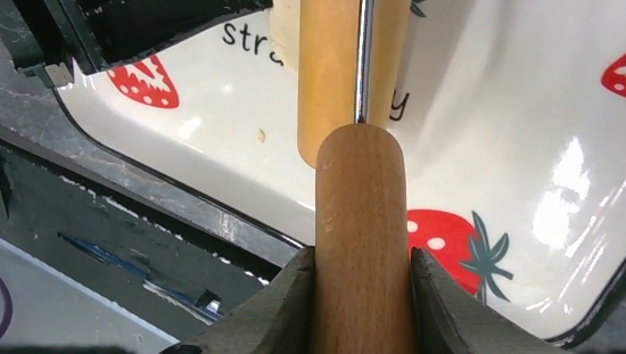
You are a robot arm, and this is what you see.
Operator: Need depth of the point at 239,202 from the camera.
(A) 0.524 m (B) 0.323 m
Robot: B
Operator: What is the true 3D distance from the point at 239,202 to the point at 258,25?
(A) 0.034 m (B) 0.115 m (C) 0.062 m (D) 0.211 m
Robot: B
Operator: How far is the point at 122,331 to the point at 270,287?
(A) 0.244 m (B) 0.423 m (C) 0.732 m (D) 0.141 m
Robot: B
Operator: Which one is closer up, the point at 184,326 or the point at 258,25?
(A) the point at 184,326 (B) the point at 258,25
Robot: B
Operator: If I drew a straight line from the point at 215,68 to the point at 184,326, how long would it be?
(A) 0.413 m (B) 0.233 m
Robot: B
Operator: Compute the depth of the point at 35,323 in camera coordinates.
(A) 1.103 m (B) 0.566 m
Robot: B
